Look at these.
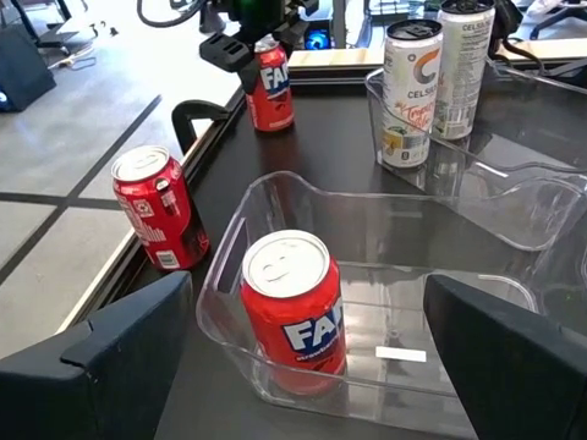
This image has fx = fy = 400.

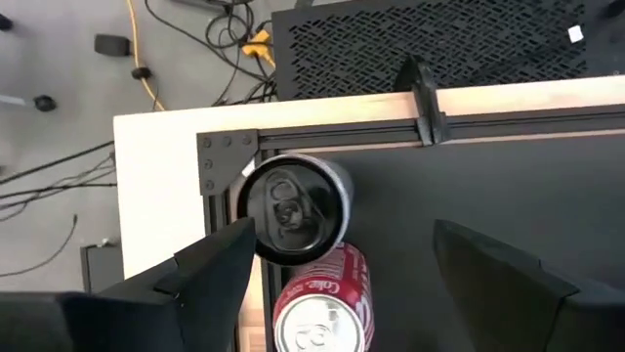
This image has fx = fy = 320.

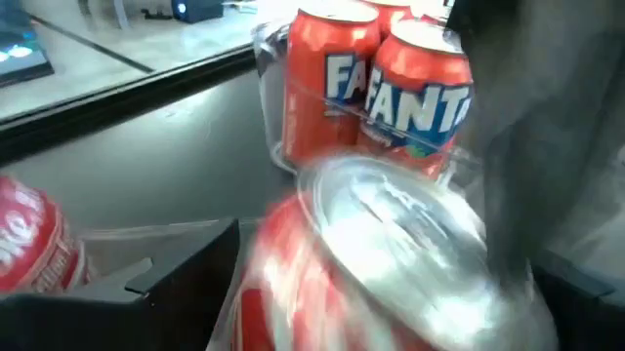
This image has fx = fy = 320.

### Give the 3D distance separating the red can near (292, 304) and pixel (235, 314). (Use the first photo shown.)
7.6 cm

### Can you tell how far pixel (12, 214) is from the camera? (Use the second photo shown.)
130.2 cm

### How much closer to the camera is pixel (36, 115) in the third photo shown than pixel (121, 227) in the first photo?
141.6 cm

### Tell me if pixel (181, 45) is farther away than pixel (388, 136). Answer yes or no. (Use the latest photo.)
yes

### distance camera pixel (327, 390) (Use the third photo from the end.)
25.7 cm

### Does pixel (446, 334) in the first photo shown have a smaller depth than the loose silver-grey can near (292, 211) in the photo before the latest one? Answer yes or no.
yes

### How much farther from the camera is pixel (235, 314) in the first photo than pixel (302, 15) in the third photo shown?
7.9 cm

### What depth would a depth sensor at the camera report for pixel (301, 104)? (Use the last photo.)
23.4 cm

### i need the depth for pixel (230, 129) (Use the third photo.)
32.1 cm

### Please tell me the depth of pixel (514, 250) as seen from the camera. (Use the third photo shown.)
7.3 cm

